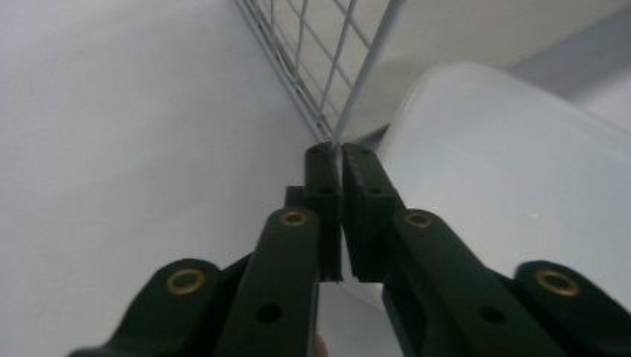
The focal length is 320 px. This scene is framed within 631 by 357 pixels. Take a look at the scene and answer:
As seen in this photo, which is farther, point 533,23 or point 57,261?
point 533,23

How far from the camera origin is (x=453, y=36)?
0.197 meters

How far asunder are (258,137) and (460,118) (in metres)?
0.105

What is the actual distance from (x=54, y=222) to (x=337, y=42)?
0.579 ft

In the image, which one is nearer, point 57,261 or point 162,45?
point 57,261

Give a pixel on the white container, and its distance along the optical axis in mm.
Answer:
(514, 171), 131 mm

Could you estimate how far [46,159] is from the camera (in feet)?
0.541

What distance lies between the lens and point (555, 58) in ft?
0.723

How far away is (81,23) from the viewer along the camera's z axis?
7.32 inches

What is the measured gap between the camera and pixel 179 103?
0.594 ft

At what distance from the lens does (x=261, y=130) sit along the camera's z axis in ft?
0.599

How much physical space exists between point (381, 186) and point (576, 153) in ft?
0.331

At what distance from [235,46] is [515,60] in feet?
0.570

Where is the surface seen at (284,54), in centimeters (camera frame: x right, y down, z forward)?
(-1.8, -7.3, 18.9)

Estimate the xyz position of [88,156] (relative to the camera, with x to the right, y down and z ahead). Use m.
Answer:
(-0.119, -0.011, 0.168)

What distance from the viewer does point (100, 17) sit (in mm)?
189

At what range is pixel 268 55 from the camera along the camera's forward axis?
0.195 meters

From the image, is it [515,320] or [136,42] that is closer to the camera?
[515,320]
